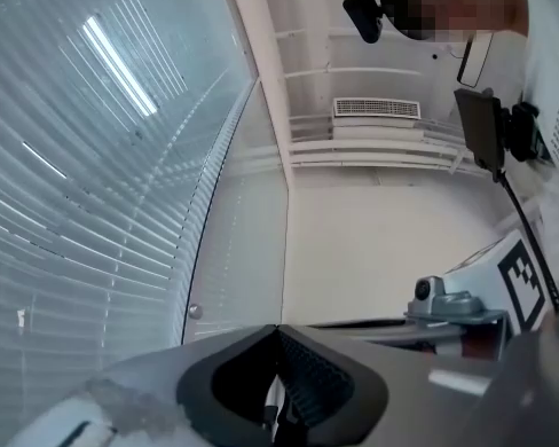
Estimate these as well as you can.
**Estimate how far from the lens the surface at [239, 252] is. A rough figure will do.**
Somewhere near 0.66 metres.

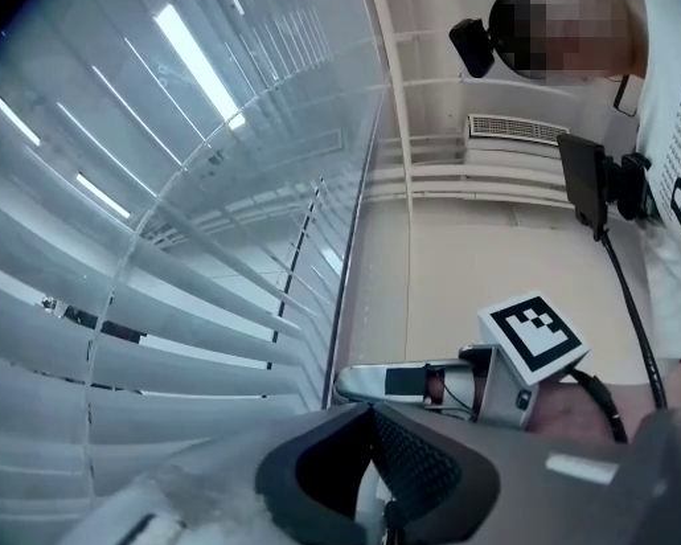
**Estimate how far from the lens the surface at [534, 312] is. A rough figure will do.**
Somewhere near 0.09 metres.

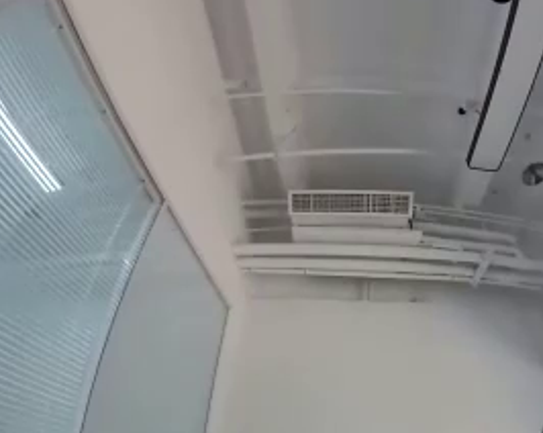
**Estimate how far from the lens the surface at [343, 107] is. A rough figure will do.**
Somewhere near 2.28 metres.

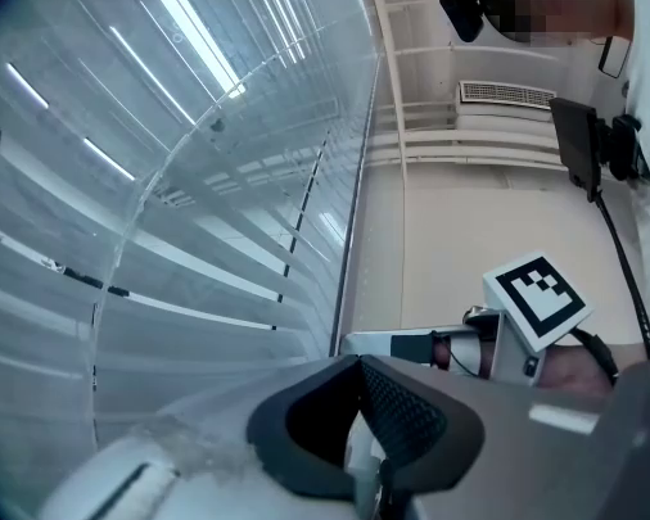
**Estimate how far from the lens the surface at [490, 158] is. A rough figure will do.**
Somewhere near 1.25 metres.

